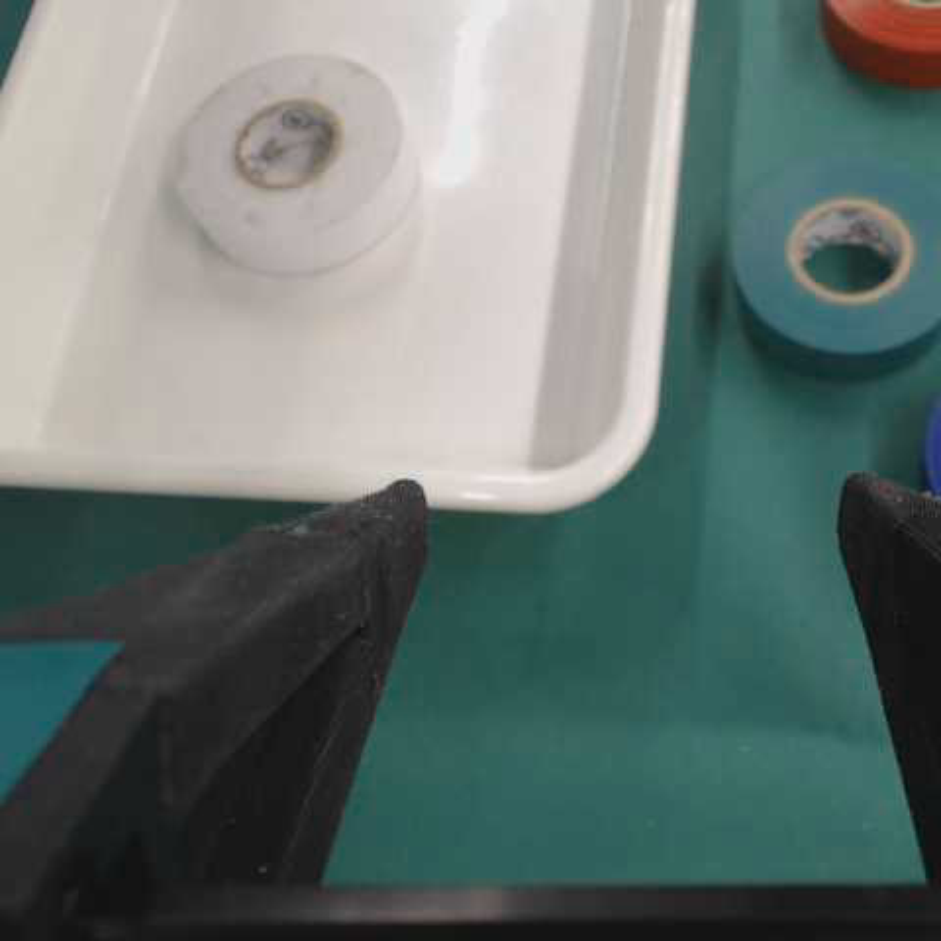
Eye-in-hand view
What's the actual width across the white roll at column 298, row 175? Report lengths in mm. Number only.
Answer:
73
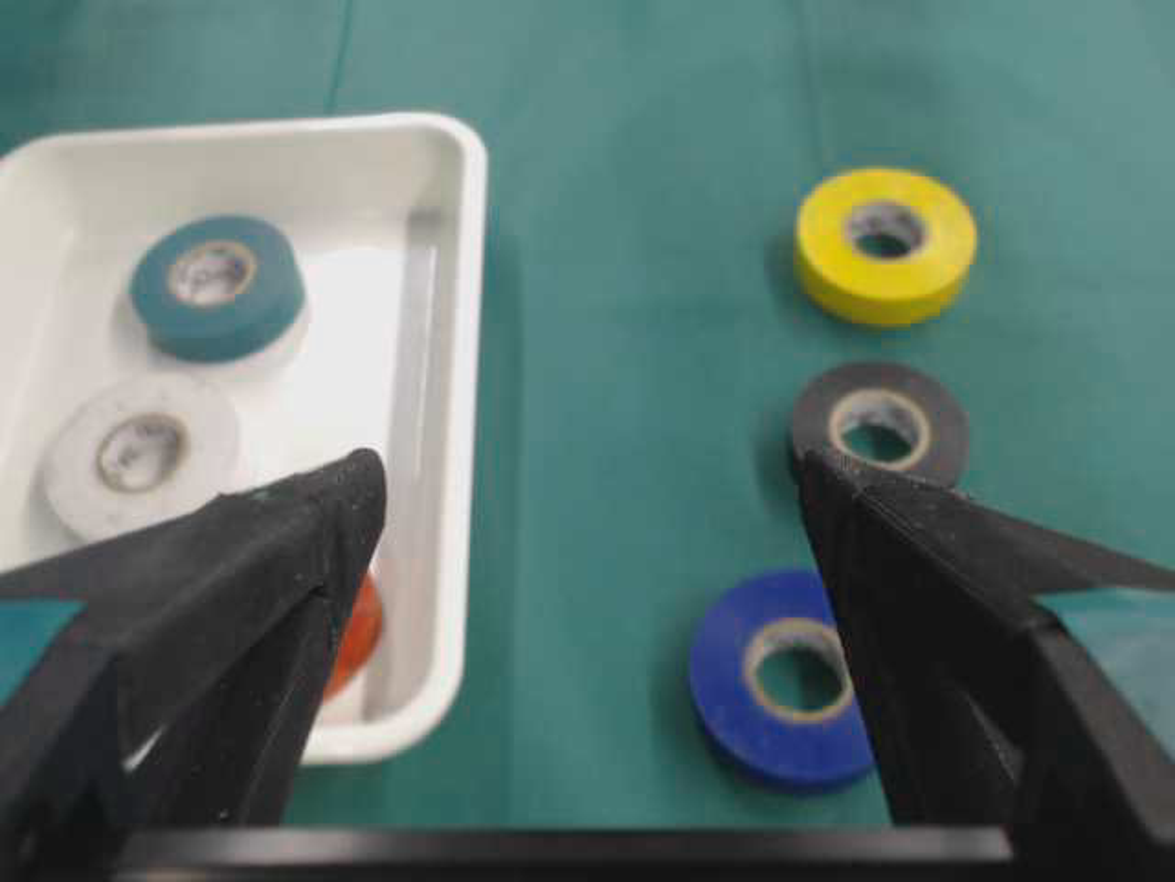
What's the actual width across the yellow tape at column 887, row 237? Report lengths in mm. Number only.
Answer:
72
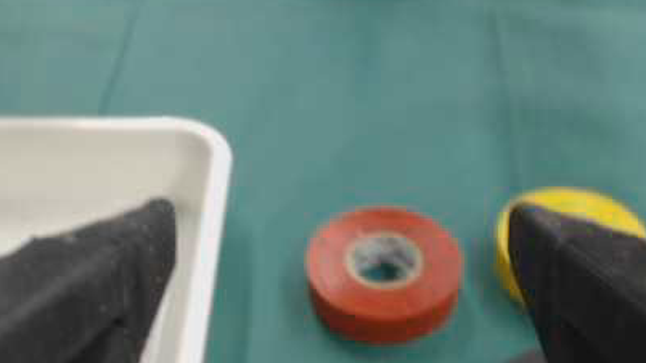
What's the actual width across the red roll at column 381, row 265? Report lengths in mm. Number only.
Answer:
71
